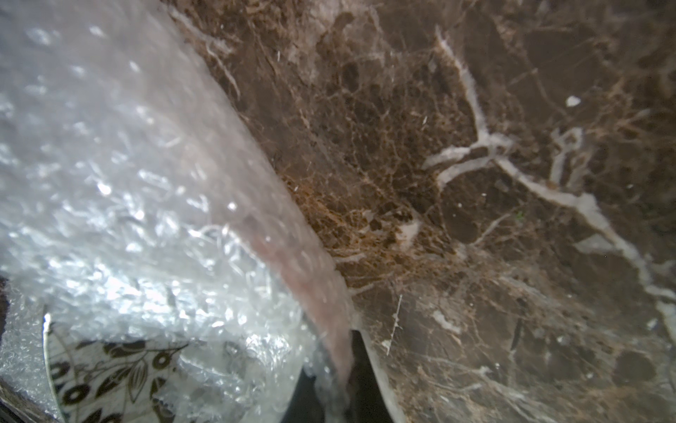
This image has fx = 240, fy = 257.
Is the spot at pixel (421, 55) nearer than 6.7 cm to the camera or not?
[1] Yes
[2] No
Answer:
2
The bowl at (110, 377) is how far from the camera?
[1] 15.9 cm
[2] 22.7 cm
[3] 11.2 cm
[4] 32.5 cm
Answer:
3
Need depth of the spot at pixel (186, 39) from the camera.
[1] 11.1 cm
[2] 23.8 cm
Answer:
1
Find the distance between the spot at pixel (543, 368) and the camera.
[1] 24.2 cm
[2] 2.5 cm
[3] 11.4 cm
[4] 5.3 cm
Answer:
3
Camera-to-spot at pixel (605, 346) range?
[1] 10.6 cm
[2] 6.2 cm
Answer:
1
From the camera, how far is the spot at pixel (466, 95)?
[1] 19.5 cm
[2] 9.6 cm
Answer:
2
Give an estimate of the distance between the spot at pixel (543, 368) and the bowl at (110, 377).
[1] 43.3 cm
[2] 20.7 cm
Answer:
2
